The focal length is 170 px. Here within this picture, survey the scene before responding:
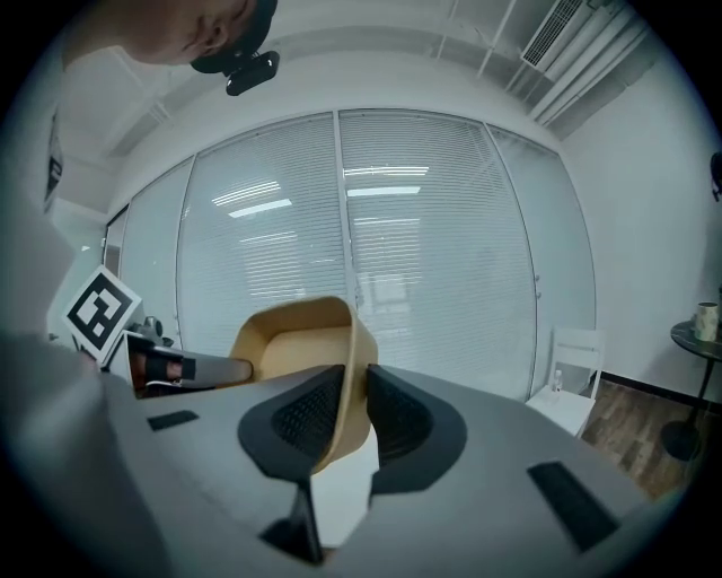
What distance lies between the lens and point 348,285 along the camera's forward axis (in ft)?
2.413

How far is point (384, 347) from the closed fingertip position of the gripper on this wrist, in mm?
697

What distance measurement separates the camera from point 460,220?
0.779 meters

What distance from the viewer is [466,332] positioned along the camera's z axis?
75.0 centimetres

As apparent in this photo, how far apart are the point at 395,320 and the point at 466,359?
1.427 ft

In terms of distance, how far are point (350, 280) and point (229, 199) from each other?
2.823 ft

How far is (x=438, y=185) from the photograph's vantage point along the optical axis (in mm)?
791

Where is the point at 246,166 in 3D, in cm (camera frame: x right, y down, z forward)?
(-69.6, -72.0, 78.8)

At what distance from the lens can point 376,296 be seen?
767 millimetres

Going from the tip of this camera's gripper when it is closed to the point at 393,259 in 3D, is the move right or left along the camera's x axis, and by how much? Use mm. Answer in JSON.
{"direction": "right", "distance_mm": 153}

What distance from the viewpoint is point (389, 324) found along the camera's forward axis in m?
0.760

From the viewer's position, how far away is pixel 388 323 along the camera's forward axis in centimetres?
76.0

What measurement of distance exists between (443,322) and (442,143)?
1.052 metres

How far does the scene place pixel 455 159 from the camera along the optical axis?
79.9 centimetres

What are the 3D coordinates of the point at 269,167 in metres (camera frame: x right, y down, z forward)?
(-0.530, -0.675, 0.789)

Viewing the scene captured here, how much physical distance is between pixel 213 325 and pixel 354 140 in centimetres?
130.5

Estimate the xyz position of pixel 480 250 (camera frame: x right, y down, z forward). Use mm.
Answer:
(612, -184, 768)

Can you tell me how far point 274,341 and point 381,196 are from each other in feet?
2.698

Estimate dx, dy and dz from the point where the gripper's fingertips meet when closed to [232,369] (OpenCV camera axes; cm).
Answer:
(-11.3, 2.6, 2.1)

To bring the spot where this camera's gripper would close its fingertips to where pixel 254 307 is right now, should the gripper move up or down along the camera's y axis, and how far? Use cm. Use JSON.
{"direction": "down", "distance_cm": 5.6}

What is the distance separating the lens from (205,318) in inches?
29.29

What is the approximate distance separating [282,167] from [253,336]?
1005mm
